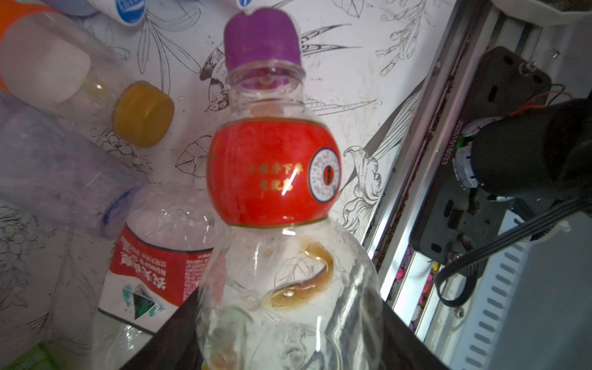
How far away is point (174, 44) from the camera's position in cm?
17.2

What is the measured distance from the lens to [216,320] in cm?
6.6

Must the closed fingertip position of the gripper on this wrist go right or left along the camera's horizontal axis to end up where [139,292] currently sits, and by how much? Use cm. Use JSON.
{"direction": "left", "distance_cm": 9.6}

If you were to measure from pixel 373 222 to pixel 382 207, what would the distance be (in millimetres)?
16

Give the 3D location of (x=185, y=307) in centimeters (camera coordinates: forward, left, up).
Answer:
(7.4, 3.6, -4.2)

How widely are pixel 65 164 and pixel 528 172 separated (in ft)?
1.001

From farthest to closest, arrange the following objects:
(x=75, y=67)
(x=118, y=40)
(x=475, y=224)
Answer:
1. (x=475, y=224)
2. (x=118, y=40)
3. (x=75, y=67)

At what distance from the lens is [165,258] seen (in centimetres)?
12.3

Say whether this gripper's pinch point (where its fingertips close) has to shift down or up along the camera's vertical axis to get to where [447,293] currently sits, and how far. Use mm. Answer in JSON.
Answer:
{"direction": "down", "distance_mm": 47}

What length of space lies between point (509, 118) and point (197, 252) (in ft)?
0.806

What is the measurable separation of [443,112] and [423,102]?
0.85 inches

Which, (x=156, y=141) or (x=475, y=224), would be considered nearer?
(x=156, y=141)

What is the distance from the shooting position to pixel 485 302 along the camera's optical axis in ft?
0.648

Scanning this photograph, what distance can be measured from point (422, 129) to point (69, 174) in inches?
10.85

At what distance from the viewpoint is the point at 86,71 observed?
5.01 inches

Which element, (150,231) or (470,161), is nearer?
(150,231)

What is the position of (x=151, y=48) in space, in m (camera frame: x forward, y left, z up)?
(0.170, 0.110, 0.102)

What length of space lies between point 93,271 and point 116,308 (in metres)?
0.046

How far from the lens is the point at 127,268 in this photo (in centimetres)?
13.8

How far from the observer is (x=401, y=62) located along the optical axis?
7.74 inches

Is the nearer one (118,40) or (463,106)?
(118,40)

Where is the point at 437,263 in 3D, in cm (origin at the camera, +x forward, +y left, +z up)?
(19.9, -14.6, -7.4)

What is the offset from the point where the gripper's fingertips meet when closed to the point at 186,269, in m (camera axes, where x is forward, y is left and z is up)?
(0.029, 0.060, 0.001)

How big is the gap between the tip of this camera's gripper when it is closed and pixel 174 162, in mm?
135

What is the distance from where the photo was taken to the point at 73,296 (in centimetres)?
16.1

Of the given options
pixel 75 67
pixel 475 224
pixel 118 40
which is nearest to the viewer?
pixel 75 67

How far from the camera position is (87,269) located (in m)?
0.163
